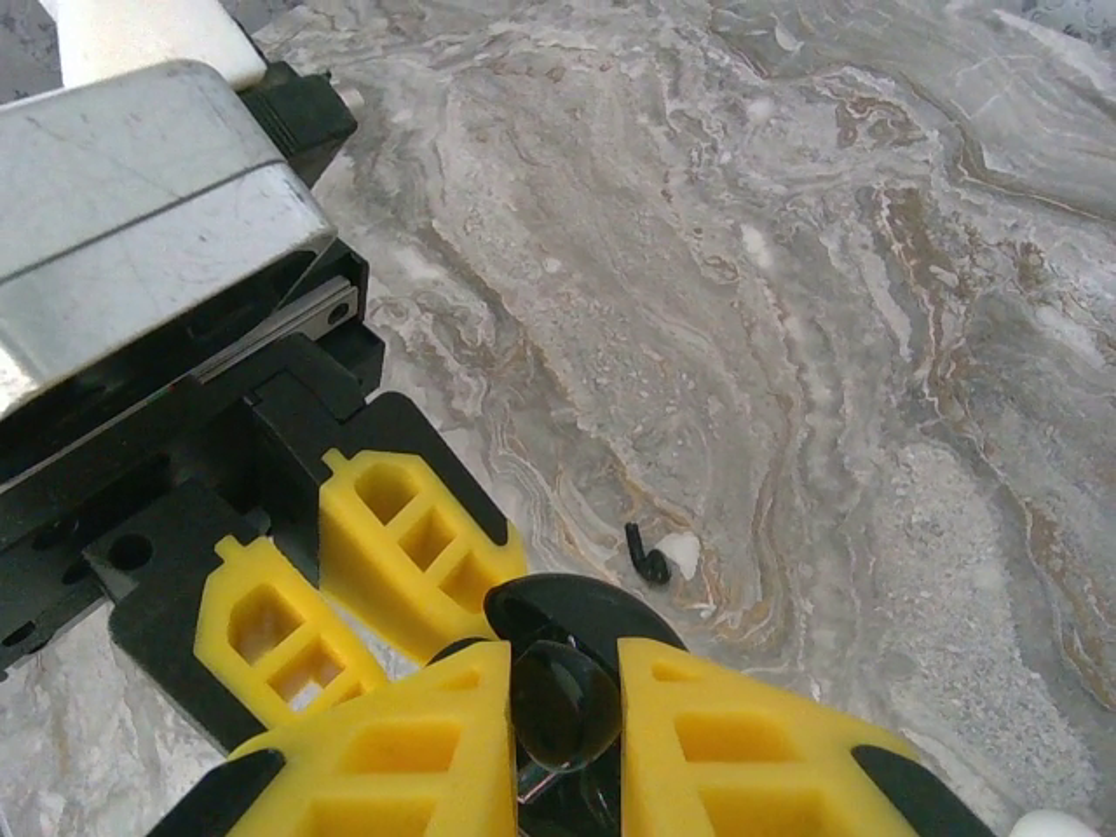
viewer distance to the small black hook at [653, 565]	0.295 meters
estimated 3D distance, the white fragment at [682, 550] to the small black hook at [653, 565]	0.019 meters
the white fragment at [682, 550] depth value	0.307 meters
